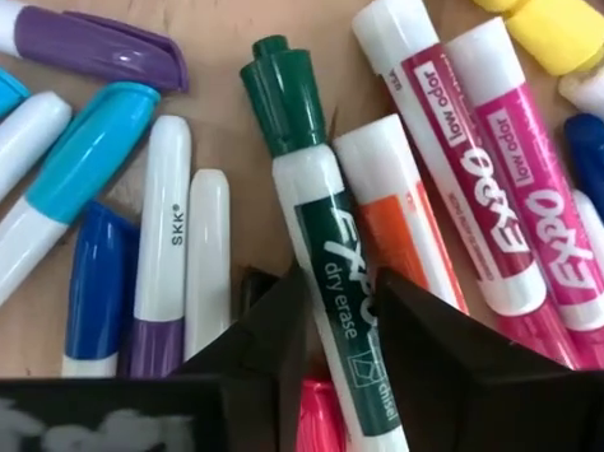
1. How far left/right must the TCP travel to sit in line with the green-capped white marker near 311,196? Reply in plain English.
Measured left/right from the fingertips, the green-capped white marker near 311,196 sits 1.0 centimeters left.
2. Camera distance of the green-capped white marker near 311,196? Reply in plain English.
Relative to the camera, the green-capped white marker near 311,196 sits at a depth of 9.8 centimeters.
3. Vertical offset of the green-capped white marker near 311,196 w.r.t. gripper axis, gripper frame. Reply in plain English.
From the hand camera's perspective, the green-capped white marker near 311,196 is offset from the gripper centerline by 2.7 centimeters up.
